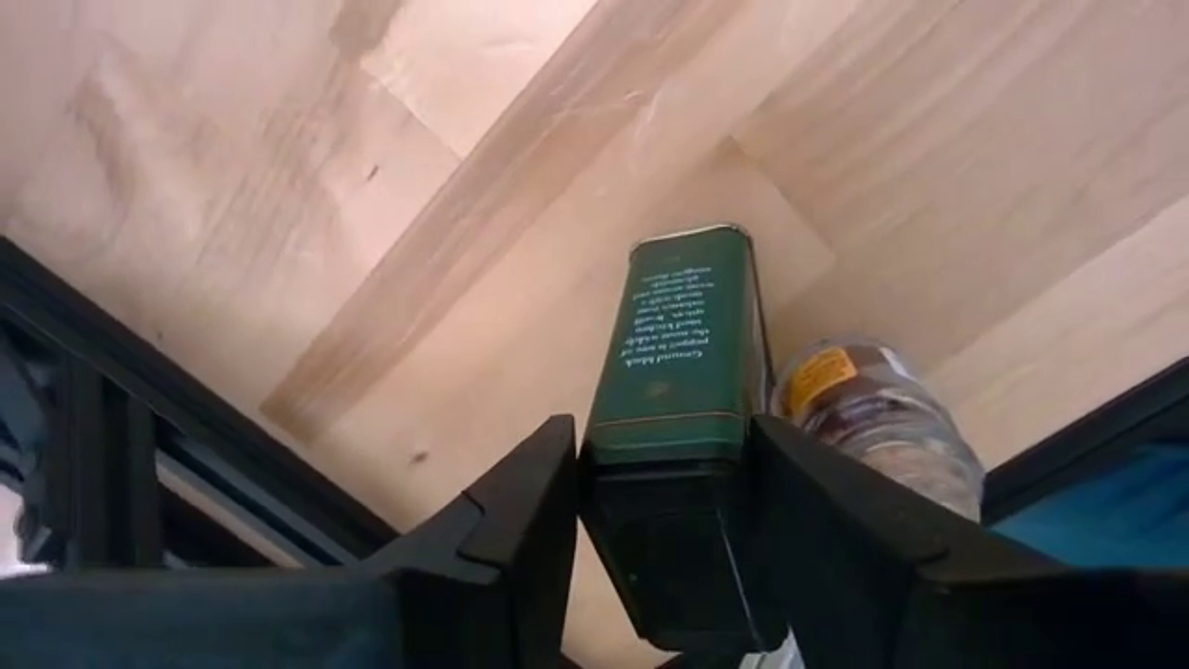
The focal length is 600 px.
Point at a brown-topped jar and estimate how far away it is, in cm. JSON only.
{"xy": [874, 402], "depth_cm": 14.8}
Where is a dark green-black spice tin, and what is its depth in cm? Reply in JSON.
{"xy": [679, 335], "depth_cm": 11.8}
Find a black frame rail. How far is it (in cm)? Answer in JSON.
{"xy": [112, 463], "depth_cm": 17.4}
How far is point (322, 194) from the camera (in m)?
0.176
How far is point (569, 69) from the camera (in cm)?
15.4
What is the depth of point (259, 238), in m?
0.184
